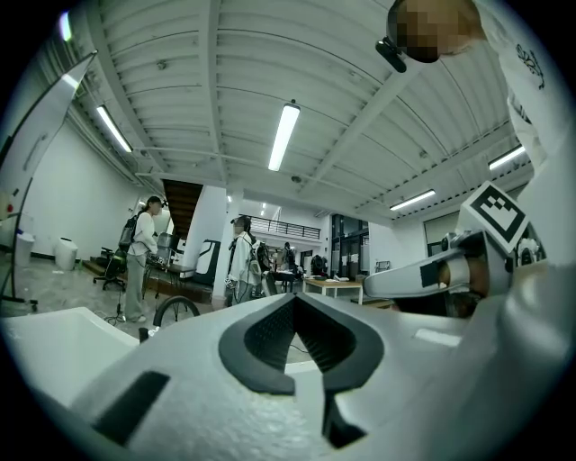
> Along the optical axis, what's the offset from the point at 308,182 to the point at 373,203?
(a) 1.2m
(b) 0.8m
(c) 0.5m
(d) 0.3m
c
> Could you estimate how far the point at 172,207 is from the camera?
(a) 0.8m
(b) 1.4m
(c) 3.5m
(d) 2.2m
c
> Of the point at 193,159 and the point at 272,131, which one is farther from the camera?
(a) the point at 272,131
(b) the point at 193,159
b
